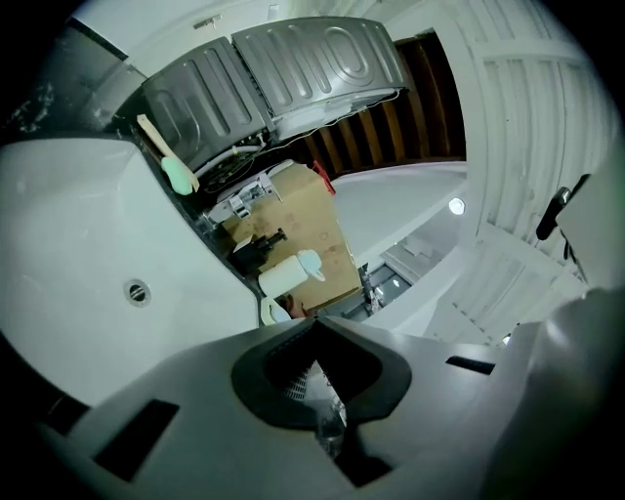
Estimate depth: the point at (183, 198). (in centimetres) 25.4 cm.
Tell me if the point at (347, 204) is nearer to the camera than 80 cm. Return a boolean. False
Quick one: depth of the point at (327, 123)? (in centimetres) 86.8 cm.
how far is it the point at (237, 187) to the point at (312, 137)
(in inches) 58.7 in.
